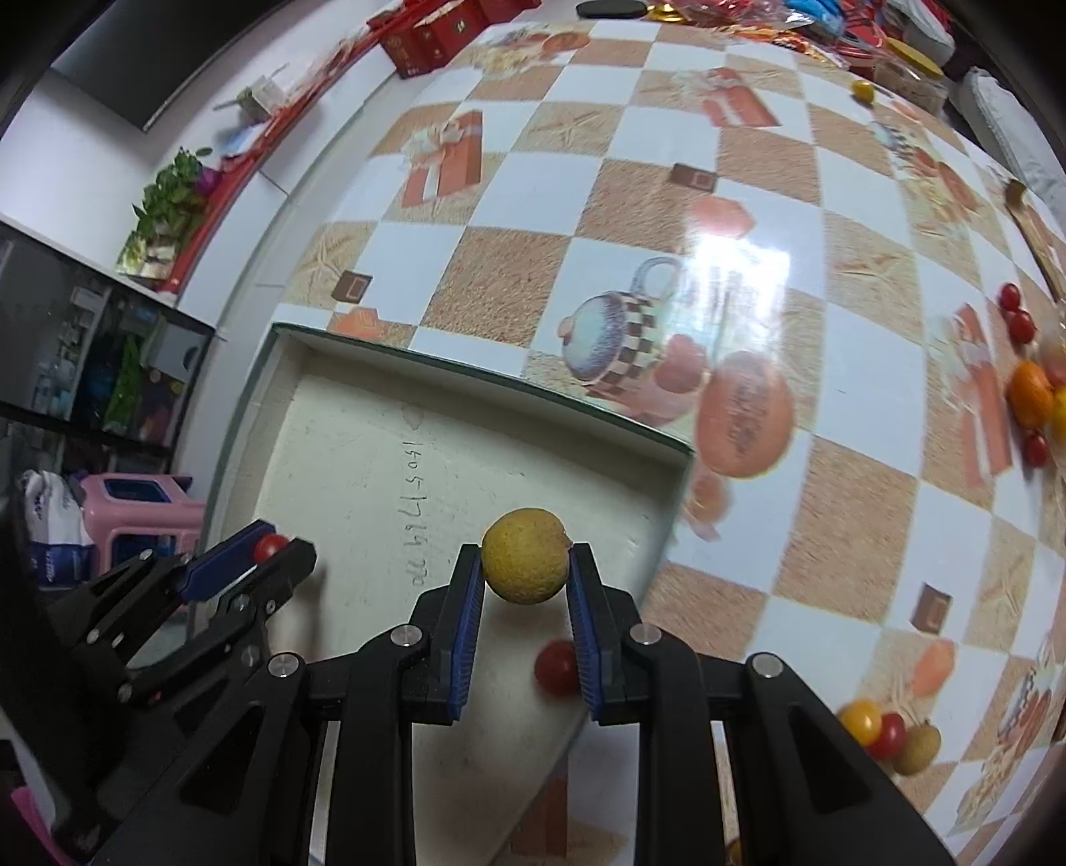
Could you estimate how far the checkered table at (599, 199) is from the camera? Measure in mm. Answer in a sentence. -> In camera coordinates, the checkered table at (599, 199) has a depth of 183 millimetres.
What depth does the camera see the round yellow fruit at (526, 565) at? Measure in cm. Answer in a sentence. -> The distance from the camera to the round yellow fruit at (526, 565) is 10.6 centimetres.
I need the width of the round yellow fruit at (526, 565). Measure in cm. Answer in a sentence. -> The real width of the round yellow fruit at (526, 565) is roughly 2.4 centimetres.
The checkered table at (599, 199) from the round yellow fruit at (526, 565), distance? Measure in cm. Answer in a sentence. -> In the real scene, the checkered table at (599, 199) and the round yellow fruit at (526, 565) are separated by 18.5 centimetres, point to point.
